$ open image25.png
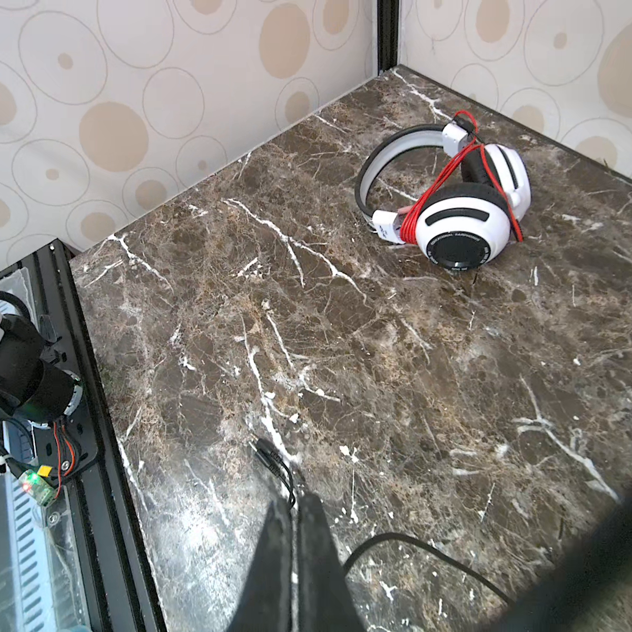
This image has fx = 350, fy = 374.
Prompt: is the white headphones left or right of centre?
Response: right

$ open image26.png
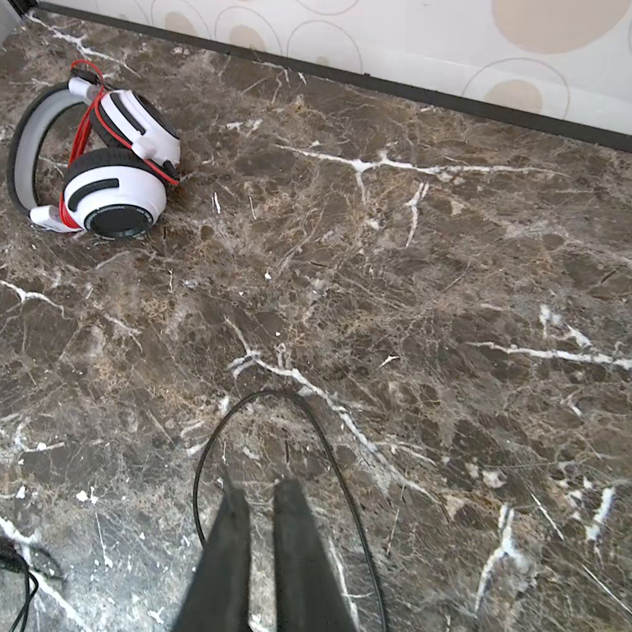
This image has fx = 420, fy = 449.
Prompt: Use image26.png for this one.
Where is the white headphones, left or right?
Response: left

